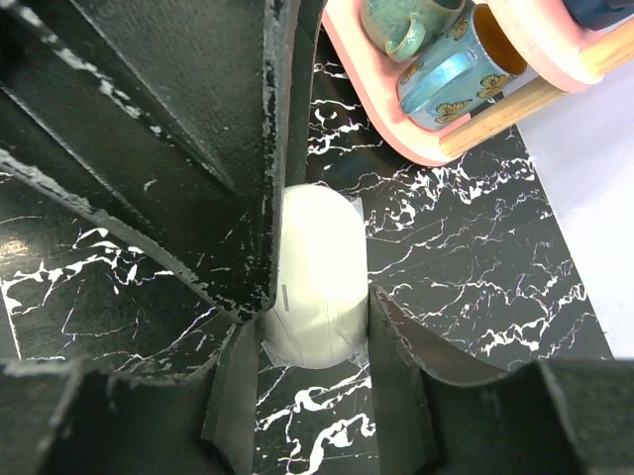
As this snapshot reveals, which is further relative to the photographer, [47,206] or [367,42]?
[367,42]

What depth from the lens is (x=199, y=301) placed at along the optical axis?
0.31m

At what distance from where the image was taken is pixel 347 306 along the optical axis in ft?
0.41

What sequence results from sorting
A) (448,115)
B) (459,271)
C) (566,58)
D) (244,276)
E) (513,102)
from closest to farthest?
1. (244,276)
2. (566,58)
3. (513,102)
4. (448,115)
5. (459,271)

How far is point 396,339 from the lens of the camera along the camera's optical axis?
9.1 centimetres

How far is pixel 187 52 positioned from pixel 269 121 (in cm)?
1.7

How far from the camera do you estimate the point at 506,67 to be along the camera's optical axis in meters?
0.38

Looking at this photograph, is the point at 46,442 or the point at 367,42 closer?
the point at 46,442

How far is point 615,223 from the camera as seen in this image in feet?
1.85

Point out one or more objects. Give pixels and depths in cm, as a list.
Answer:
- case [318,257]: 12.0 cm
- black marbled worktop [467,257]: 49.1 cm
- pink rack [381,107]: 44.4 cm

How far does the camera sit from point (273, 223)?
81 mm

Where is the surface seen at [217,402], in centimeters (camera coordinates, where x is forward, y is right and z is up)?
(6.7, -1.8, -2.8)

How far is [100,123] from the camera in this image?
0.07m

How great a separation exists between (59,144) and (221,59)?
0.04 m

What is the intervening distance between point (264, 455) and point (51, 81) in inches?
12.21

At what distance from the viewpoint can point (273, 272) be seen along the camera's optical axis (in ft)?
0.29

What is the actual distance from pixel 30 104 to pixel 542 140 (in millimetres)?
702

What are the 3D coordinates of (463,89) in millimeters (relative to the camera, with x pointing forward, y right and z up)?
(394, 145, 155)
